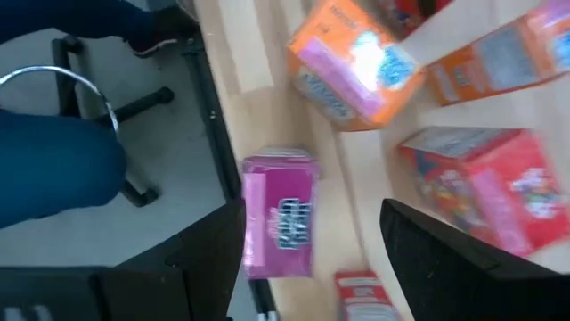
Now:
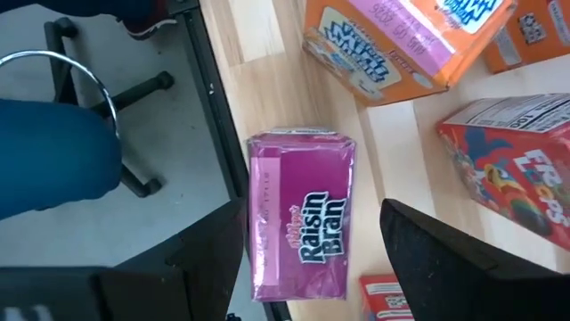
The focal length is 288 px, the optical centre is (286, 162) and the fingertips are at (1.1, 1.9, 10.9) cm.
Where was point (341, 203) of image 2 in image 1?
[307, 206]
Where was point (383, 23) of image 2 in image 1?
[336, 83]
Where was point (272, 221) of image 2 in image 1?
[258, 219]
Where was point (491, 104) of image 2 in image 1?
[434, 132]
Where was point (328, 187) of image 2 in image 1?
[298, 195]
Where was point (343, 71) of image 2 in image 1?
[319, 105]
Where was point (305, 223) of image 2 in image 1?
[281, 220]
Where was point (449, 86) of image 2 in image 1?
[382, 125]
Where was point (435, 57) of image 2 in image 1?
[370, 107]
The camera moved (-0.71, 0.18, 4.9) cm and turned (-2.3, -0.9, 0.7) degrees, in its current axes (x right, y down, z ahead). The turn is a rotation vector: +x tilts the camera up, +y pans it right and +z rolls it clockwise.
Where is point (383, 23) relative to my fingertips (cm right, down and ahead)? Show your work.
In image 1: (336, 83)
Lens distortion: small
Corrected for the turn = (336, 83) rotated by (2.3, 0.9, -0.7) degrees = (340, 70)
Parallax in y = 70 - 23 = 47 px
Pixels from centre = 70 - 162 = -92 px
Depth = (focal length · move down - pixels from centre · move ahead) / parallax = (288 · 0.18 - (-92) · 4.9) / 47 = (51.84 - (-450.8)) / 47 = 502.64 / 47 = 10.7 cm
Right of the camera = (x - centre x) · depth / focal length = (383 - 286) · 10.7 / 288 = 3.6 cm
Down from the camera = (y - centre y) · depth / focal length = (23 - 162) · 10.7 / 288 = -5.2 cm
Offset = (right, down, depth) - fingertips = (3.6, -5.2, 10.7) - (1.1, 1.9, 10.9) = (2.5, -7.1, -0.2) cm
Between the fingers? no
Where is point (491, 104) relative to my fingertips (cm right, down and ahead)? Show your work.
In image 1: (434, 132)
Lens distortion: small
Corrected for the turn = (434, 132) rotated by (2.3, 0.9, -0.7) degrees = (440, 118)
Parallax in x = 440 - 491 = -51 px
Pixels from centre = 440 - 286 = 154 px
Depth = (focal length · move right - pixels from centre · move ahead) / parallax = (288 · (-0.71) - 154 · 4.9) / (-51) = (-204.48 - 754.6) / (-51) = -959.08 / (-51) = 18.8 cm
Right of the camera = (x - centre x) · depth / focal length = (491 - 286) · 18.8 / 288 = 13.4 cm
Down from the camera = (y - centre y) · depth / focal length = (104 - 162) · 18.8 / 288 = -3.8 cm
Offset = (right, down, depth) - fingertips = (13.4, -3.8, 18.8) - (1.1, 1.9, 10.9) = (12.3, -5.7, 7.9) cm
Between the fingers? no
